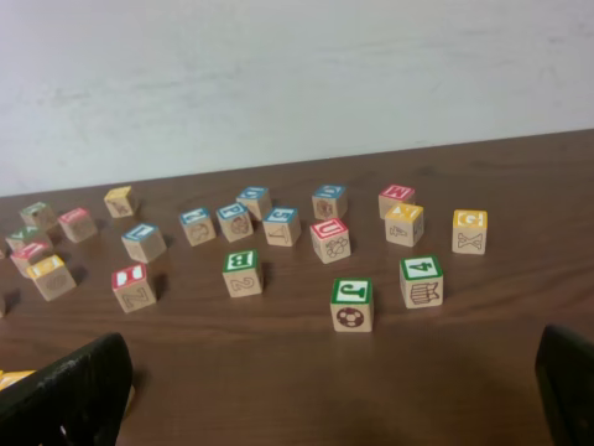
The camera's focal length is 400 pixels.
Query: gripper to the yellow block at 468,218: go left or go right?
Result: right
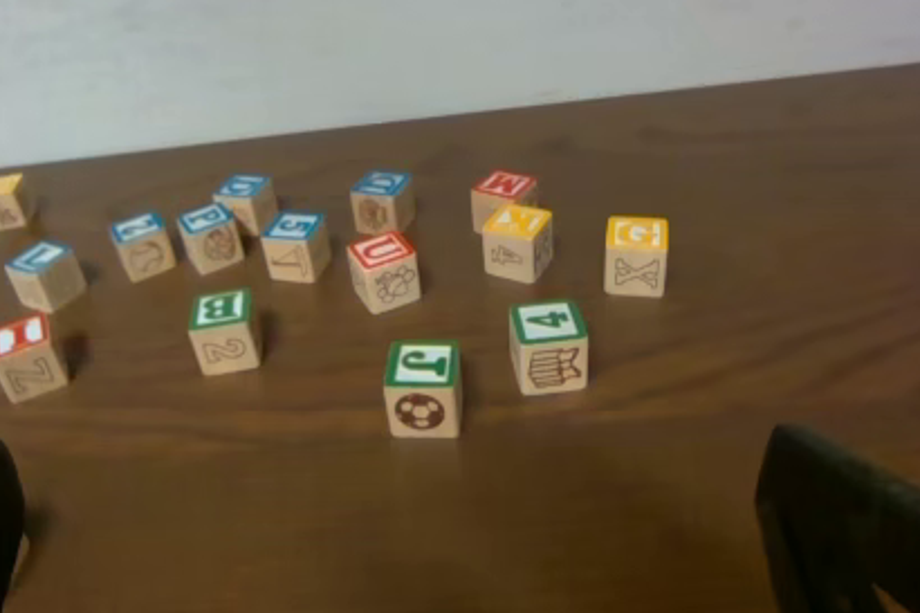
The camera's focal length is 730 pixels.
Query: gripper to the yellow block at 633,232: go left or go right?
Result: right
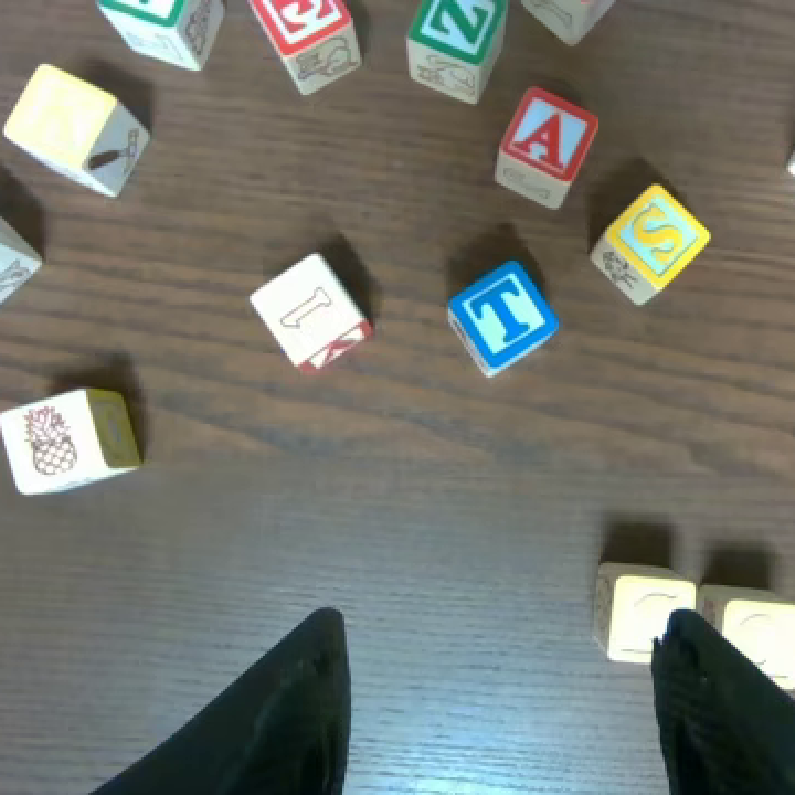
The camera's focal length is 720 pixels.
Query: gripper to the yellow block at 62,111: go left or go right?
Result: left
